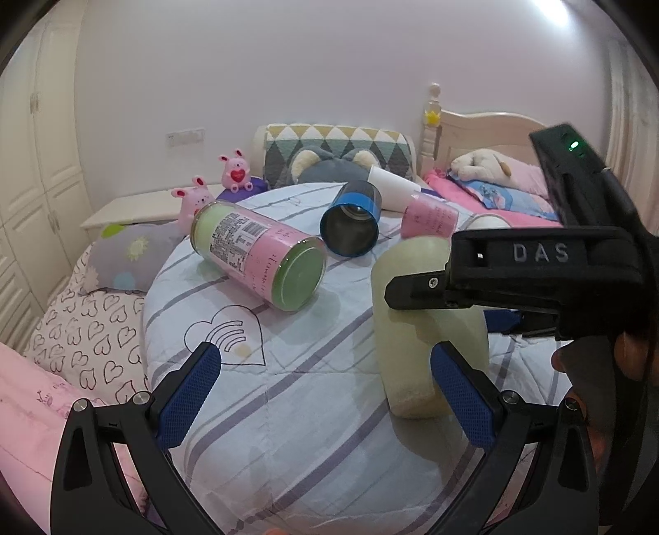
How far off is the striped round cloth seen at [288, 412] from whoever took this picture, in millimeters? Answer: 138
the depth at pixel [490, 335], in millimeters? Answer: 190
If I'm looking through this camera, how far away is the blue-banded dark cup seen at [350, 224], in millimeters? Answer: 274
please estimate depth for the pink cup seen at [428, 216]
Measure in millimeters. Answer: 291
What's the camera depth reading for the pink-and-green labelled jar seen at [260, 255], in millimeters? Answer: 184
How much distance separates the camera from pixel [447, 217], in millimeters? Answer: 287
